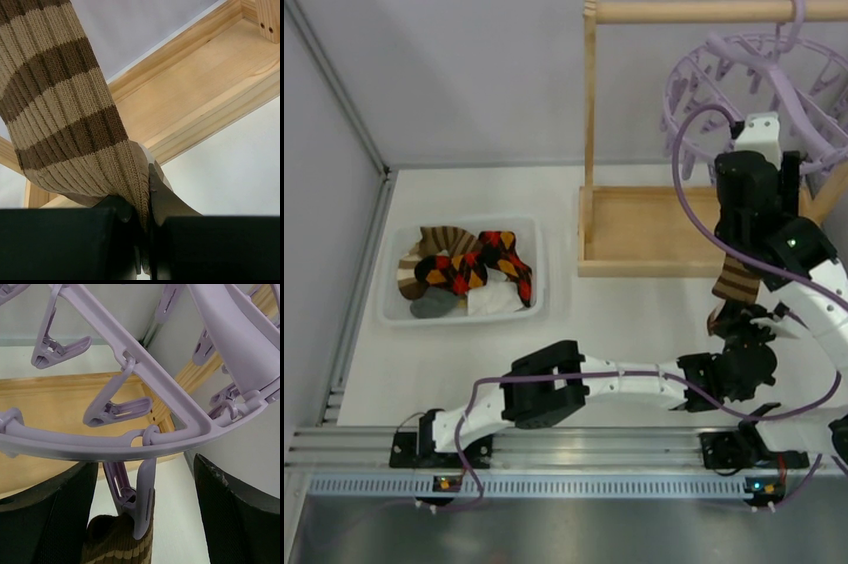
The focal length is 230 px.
(1) is the surface at (25, 343) behind the clip peg @ (138, 502) depth-wise
Reply YES or NO.
Solution: YES.
(2) Give me the depth of the surface at (160, 474).
Solution: 55.4 cm.
(3) What depth would a depth sensor at the camera report for the surface at (93, 525)?
Solution: 12.4 cm.
(4) what is distance of the surface at (66, 511) to the camera
Solution: 9.2 cm.
(5) From the viewpoint of this shot, is the surface at (191, 490) under 40 cm away? Reply YES or NO.
Solution: NO.
